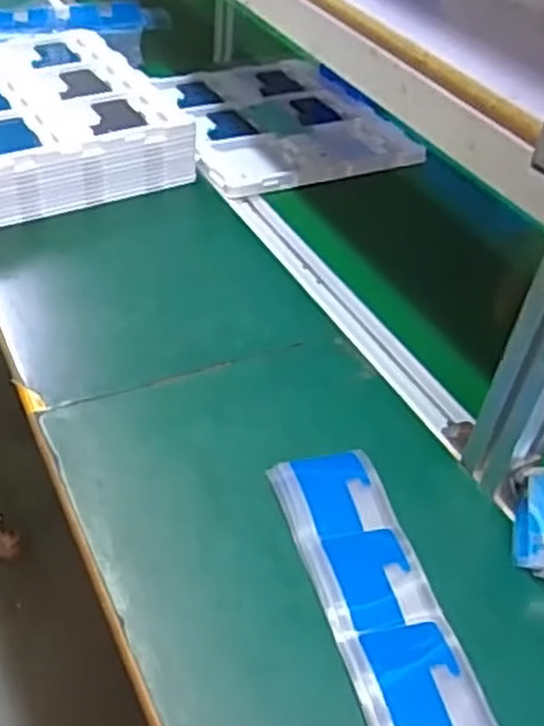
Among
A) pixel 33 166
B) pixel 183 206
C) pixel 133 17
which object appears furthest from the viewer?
pixel 133 17

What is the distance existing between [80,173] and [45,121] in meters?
0.083

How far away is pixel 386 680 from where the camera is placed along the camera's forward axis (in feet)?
1.481

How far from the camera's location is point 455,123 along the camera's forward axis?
584 millimetres

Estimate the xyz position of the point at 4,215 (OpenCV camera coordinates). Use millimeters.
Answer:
(-282, -153, 782)

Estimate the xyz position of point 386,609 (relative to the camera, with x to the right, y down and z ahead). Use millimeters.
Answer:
(75, 163, 489)

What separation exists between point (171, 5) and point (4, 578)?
1.139 meters

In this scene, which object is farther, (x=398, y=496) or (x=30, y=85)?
(x=30, y=85)

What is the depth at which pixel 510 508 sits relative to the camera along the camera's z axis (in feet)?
1.850

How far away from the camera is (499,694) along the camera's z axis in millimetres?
461

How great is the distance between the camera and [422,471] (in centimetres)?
59.4

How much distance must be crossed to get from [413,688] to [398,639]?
0.033 metres

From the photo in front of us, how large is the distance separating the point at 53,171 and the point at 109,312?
187mm

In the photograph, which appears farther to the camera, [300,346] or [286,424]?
[300,346]

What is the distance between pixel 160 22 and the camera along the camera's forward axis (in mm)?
1120

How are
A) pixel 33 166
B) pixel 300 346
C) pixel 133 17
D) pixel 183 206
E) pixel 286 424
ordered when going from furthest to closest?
pixel 133 17 → pixel 183 206 → pixel 33 166 → pixel 300 346 → pixel 286 424

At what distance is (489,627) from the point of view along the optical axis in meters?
0.504

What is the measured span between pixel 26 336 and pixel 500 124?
16.53 inches

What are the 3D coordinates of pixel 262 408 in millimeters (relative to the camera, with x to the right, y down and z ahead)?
(-9, 39, 624)

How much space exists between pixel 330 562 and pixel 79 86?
0.682m

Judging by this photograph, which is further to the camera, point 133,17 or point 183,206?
point 133,17

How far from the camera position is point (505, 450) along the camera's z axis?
55.7cm

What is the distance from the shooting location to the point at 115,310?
71.3 centimetres
